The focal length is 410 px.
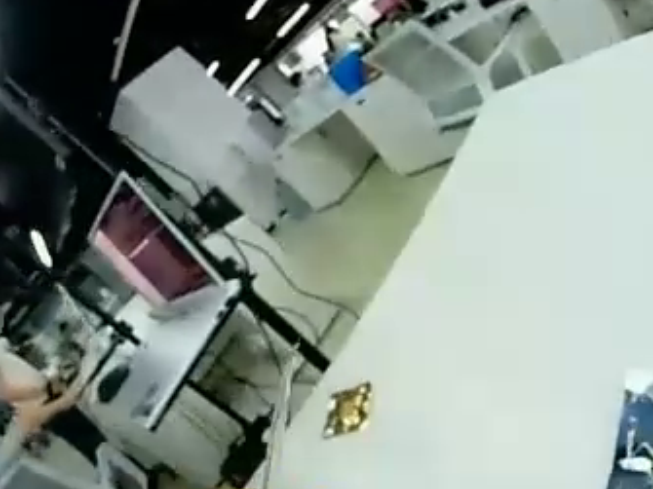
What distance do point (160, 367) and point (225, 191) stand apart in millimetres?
3801

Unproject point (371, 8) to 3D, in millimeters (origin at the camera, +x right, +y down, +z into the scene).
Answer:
(730, -3315, 5092)

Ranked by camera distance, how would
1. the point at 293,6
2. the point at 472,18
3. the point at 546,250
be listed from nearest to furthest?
the point at 546,250 → the point at 472,18 → the point at 293,6

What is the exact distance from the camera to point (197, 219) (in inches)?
176.50

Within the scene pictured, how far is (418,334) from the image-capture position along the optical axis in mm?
454

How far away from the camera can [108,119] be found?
4.289 metres

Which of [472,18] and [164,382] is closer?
[164,382]

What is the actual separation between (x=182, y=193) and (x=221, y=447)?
357.9cm

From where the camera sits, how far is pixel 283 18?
5.015 m

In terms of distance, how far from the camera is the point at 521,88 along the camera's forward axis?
78.4 cm

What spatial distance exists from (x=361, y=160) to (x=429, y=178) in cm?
111.6

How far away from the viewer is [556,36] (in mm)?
1591

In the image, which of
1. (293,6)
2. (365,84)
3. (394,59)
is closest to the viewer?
(394,59)

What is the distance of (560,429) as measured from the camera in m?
0.246

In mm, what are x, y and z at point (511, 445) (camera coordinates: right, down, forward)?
(147, 144, 265)

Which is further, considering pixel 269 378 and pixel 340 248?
pixel 340 248

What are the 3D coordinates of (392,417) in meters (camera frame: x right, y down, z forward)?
(0.069, 0.167, 0.376)

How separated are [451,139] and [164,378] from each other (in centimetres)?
234.8

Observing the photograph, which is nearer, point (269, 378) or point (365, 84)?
point (269, 378)

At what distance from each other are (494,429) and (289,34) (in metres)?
5.715

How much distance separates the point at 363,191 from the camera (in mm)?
3532

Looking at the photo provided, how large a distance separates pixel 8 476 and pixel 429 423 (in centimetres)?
113.0

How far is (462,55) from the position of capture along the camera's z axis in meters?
1.486
